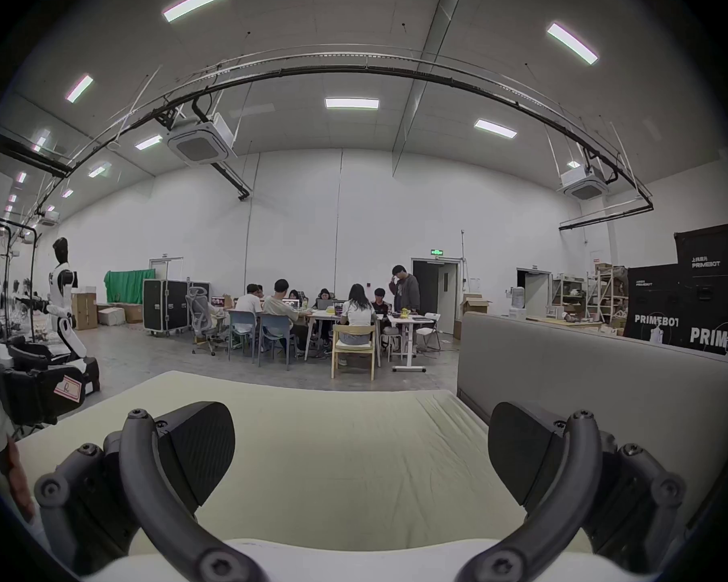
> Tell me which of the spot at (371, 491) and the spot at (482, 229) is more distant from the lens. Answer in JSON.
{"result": "spot at (482, 229)"}
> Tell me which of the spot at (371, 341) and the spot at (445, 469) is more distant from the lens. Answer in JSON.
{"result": "spot at (371, 341)"}
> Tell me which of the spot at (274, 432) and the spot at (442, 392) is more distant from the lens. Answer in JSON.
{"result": "spot at (442, 392)"}
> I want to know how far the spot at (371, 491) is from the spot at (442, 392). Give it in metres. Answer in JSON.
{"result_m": 0.90}
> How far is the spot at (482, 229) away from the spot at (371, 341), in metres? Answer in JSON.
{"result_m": 5.57}
